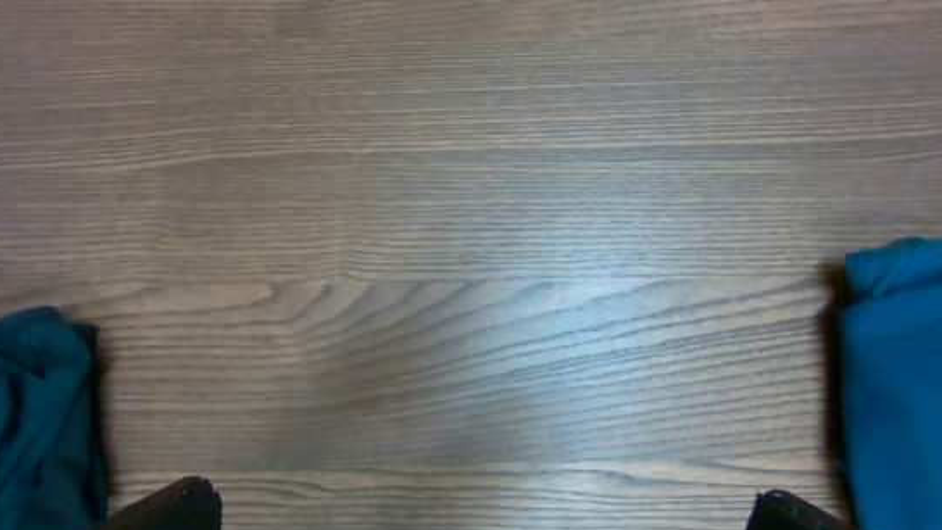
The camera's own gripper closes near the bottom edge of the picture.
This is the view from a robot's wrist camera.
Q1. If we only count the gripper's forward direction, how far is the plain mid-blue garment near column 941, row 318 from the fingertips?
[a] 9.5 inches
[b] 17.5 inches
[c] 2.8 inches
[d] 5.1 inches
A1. [a] 9.5 inches

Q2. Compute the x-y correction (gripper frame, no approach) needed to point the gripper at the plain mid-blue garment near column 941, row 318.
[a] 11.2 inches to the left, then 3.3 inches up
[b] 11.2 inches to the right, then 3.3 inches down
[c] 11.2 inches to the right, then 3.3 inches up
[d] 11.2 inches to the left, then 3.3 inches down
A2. [b] 11.2 inches to the right, then 3.3 inches down

